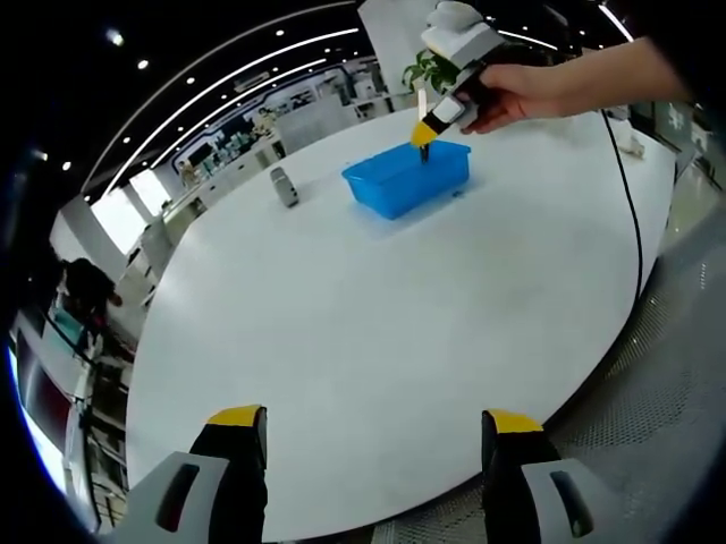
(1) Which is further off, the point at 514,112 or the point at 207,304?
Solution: the point at 207,304
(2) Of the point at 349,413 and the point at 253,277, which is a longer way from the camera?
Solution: the point at 253,277
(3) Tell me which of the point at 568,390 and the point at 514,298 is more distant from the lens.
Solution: the point at 514,298
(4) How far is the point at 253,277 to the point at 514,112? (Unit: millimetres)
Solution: ~410 mm
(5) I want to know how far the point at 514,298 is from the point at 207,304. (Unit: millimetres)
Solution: ~432 mm
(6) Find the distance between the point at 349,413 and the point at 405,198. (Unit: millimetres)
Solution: ~252 mm
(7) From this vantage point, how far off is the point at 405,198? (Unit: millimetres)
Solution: ~288 mm
